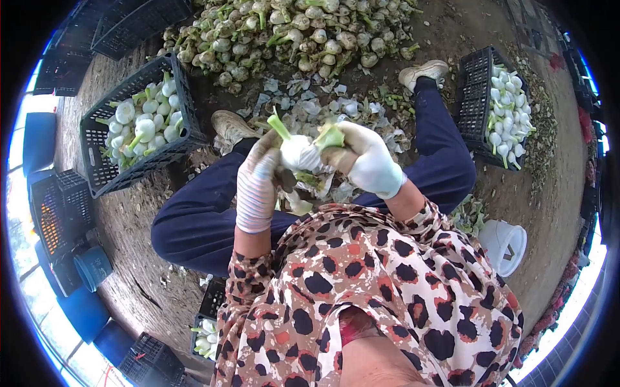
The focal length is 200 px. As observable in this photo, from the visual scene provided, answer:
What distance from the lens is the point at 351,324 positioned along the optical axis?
198 millimetres

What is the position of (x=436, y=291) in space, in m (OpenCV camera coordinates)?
(0.140, 0.102, 0.172)

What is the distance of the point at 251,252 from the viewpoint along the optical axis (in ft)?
1.007

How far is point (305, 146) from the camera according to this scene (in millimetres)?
267

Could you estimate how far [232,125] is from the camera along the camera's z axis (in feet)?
1.796

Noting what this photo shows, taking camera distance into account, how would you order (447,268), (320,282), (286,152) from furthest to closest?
(286,152)
(320,282)
(447,268)

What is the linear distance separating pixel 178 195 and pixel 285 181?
27.2cm

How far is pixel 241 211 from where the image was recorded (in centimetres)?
29.4

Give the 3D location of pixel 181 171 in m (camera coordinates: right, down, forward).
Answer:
(-0.502, -0.113, 0.649)

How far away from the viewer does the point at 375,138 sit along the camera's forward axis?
0.245 metres

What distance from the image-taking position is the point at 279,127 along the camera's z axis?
256 mm

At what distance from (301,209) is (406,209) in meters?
0.430

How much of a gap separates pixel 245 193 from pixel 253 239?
0.079 meters

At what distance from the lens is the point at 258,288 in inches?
12.40

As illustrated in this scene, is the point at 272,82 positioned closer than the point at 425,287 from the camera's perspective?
No

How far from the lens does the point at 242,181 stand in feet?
0.915

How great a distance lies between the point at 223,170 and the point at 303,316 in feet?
1.347

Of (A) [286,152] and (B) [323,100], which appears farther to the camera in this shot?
(B) [323,100]

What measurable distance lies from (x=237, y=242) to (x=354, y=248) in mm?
185

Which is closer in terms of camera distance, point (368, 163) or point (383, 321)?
point (383, 321)

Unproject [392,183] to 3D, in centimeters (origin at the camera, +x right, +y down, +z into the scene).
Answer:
(11.6, -2.3, 26.5)

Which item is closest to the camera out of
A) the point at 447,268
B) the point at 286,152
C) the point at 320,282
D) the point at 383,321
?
the point at 383,321

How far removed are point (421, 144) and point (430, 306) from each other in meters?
0.491
